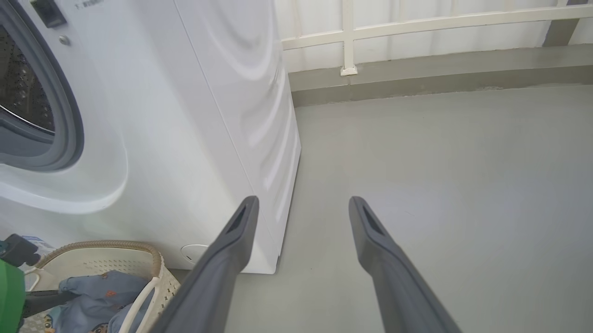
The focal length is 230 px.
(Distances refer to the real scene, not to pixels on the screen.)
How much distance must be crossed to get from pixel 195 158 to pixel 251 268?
0.272 meters

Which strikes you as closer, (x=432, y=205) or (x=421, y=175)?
(x=432, y=205)

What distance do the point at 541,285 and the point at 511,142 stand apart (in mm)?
427

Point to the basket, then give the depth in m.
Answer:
(155, 263), 0.350 m

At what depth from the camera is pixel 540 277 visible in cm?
35.8

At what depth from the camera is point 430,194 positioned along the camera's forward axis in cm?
53.2

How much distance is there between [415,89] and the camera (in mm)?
881

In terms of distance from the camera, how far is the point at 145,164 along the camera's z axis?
25.9 centimetres

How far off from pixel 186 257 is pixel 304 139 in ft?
1.726

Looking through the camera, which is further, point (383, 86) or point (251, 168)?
point (383, 86)

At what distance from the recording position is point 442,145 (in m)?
0.657

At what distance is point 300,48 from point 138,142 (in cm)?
93.3

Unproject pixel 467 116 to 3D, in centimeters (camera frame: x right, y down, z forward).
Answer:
(57.6, -16.6, 74.4)

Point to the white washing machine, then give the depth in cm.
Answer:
(185,116), 21.1 cm

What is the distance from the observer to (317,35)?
2.934ft

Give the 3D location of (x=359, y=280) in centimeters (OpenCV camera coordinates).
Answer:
(11.8, 21.0, 41.5)

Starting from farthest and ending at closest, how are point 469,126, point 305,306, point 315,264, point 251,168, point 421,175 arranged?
1. point 469,126
2. point 421,175
3. point 315,264
4. point 305,306
5. point 251,168

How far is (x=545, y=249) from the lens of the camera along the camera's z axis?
390 mm

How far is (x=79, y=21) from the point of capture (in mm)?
162
